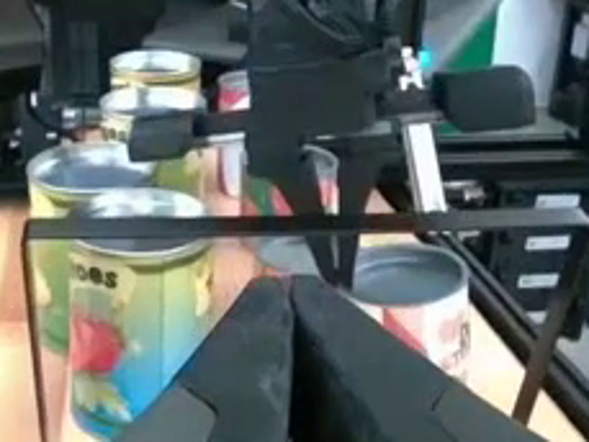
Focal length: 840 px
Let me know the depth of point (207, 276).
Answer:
0.373m
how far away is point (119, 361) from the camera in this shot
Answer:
0.365m
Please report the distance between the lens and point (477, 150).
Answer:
0.847m
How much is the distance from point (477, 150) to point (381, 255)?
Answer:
0.461m
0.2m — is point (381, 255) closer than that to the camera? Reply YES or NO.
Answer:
NO
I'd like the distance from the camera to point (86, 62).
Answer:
1.015m
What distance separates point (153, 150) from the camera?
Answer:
0.389m
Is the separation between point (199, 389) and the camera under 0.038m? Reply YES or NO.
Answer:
NO
